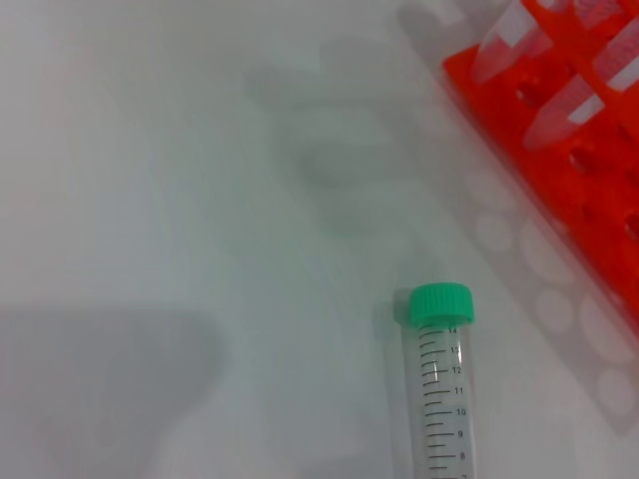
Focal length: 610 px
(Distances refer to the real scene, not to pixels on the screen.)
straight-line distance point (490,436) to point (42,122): 175 millimeters
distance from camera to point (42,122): 192 millimeters
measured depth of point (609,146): 260 millimeters
